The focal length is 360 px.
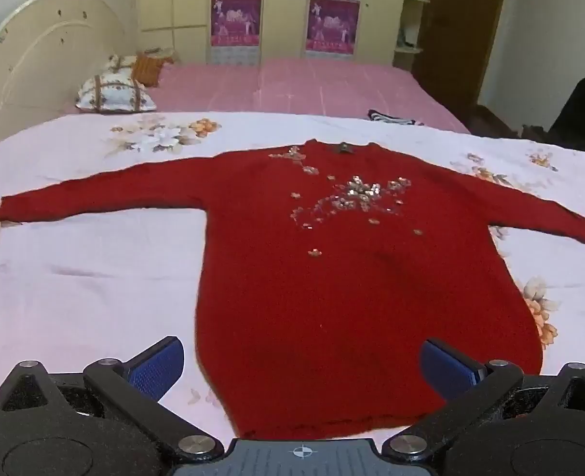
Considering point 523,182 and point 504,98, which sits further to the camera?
point 504,98

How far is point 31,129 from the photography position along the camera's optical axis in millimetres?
708

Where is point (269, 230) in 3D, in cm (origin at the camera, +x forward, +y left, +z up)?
(47.5, 3.0, 1.0)

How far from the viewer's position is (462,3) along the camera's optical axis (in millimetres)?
2559

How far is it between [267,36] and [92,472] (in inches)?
113.34

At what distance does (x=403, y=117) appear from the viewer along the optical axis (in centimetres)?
143.2

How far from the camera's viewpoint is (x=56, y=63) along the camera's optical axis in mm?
1300

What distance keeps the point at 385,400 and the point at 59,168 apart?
668mm

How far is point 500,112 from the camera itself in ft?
9.891

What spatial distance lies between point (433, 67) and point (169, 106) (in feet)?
8.560

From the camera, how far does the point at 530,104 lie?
254.8 cm

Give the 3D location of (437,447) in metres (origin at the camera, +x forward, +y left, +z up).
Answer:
(0.058, -0.028, -0.041)

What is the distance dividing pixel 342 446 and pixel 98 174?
627 mm

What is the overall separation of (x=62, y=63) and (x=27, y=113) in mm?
371

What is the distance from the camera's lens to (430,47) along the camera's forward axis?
9.413 feet

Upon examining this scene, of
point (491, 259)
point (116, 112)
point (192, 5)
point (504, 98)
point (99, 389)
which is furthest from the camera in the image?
point (504, 98)

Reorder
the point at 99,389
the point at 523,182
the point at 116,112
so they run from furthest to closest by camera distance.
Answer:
the point at 116,112
the point at 523,182
the point at 99,389

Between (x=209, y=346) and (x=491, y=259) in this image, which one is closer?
(x=209, y=346)

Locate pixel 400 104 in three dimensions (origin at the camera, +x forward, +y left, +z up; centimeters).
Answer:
(156.1, -49.9, 63.1)

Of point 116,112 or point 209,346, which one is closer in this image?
point 209,346

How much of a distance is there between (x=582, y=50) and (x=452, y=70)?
1406 millimetres

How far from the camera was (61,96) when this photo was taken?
1389 millimetres

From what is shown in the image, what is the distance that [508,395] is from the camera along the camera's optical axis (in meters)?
0.074
